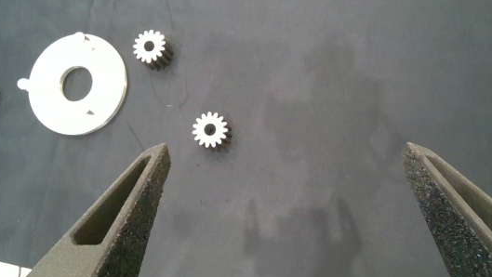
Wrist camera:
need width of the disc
13.9 cm
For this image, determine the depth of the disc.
39.2 cm
